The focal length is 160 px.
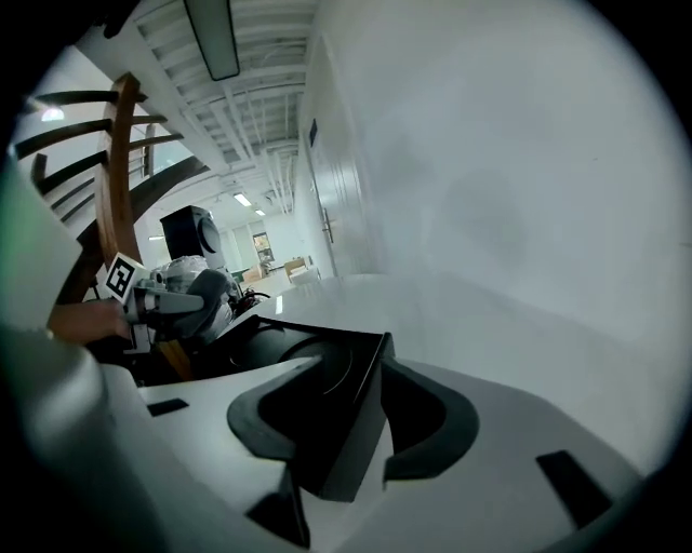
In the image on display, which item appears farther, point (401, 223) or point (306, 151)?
point (306, 151)

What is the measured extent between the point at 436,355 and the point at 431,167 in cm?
41.4

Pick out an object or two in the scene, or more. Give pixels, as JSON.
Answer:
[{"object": "black box", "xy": [325, 368]}]

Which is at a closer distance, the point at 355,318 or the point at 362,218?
the point at 355,318

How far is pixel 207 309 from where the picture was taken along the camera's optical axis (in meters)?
0.23

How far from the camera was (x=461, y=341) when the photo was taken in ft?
0.71

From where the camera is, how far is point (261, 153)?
191.6 cm

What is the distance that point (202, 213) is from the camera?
1.67 metres

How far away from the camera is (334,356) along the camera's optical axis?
15.0cm

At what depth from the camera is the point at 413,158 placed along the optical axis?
0.38 metres

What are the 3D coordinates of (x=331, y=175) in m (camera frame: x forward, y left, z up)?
(1.055, 0.126, 0.728)

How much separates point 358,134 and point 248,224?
179.59 inches

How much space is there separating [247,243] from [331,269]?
3561 mm

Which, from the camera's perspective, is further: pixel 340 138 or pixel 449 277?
pixel 340 138

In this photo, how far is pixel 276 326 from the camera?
0.22m

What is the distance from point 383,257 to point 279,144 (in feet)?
7.86

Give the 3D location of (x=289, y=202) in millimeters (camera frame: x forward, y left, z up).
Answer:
(3850, 1535, 1922)

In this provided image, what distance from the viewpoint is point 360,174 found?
0.68 meters
